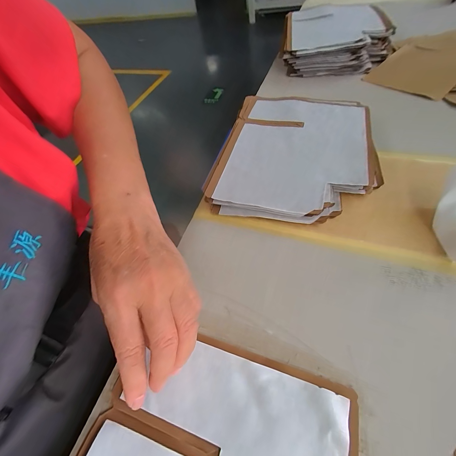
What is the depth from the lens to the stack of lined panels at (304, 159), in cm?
34.4
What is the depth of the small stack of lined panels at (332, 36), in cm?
53.6
